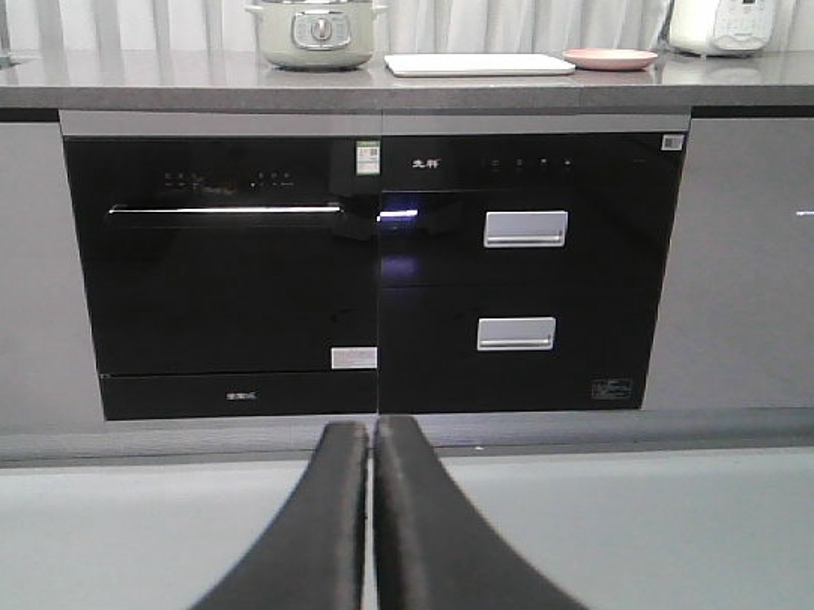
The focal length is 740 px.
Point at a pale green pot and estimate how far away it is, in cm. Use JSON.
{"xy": [316, 32], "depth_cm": 149.7}
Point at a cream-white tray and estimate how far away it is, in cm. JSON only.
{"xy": [478, 63], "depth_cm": 162.5}
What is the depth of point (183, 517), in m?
1.489
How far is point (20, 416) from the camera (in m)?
1.596
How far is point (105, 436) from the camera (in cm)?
163.4
